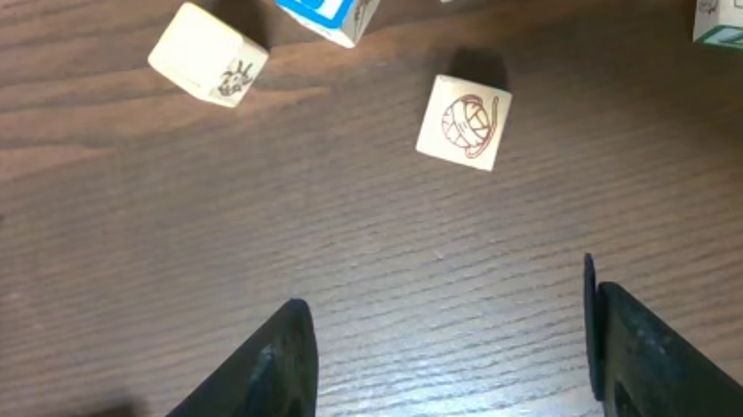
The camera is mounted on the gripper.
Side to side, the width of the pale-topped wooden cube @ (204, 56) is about 39 mm.
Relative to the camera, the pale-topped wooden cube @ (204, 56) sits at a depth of 229 mm.
